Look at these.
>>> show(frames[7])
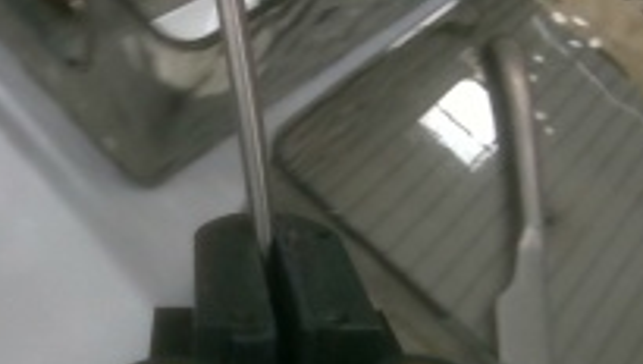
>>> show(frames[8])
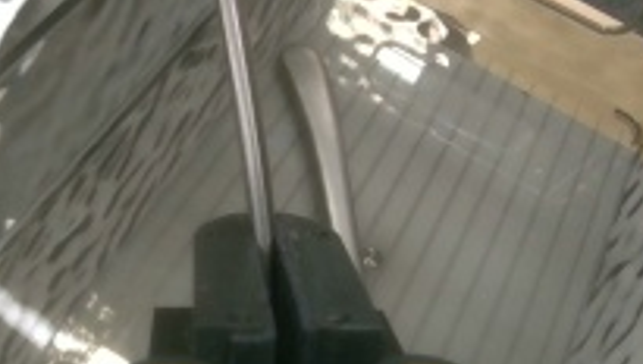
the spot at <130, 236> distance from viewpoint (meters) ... 0.22
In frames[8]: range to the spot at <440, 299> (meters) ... 0.25
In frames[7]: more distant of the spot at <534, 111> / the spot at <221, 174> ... spot at <534, 111>
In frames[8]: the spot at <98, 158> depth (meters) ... 0.16
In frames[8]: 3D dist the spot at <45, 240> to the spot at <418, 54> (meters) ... 0.19
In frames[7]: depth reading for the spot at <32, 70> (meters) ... 0.24
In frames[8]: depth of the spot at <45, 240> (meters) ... 0.16
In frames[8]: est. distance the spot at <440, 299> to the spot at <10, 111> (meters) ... 0.16
